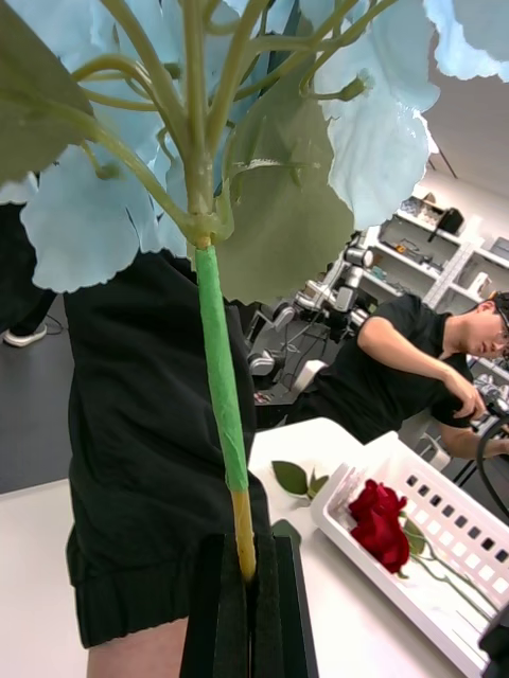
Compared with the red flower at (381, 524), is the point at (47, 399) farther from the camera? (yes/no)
Yes.
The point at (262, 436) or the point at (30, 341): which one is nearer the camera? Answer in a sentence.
Pretty sure it's the point at (262, 436).
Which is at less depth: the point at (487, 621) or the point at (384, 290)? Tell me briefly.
The point at (487, 621).
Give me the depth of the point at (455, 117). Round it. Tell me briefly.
Looks like 14 ft.
